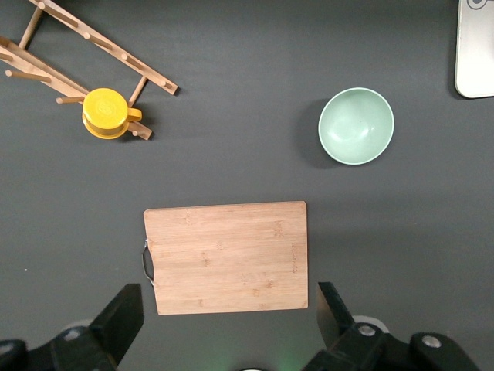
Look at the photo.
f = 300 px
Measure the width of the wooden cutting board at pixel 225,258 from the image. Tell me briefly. Just about 32.3 centimeters.
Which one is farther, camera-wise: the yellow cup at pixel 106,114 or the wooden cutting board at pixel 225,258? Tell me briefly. The wooden cutting board is deeper.
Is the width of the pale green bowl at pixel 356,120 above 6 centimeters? yes
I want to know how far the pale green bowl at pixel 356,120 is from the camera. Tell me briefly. The pale green bowl at pixel 356,120 sits about 56.5 centimeters away.
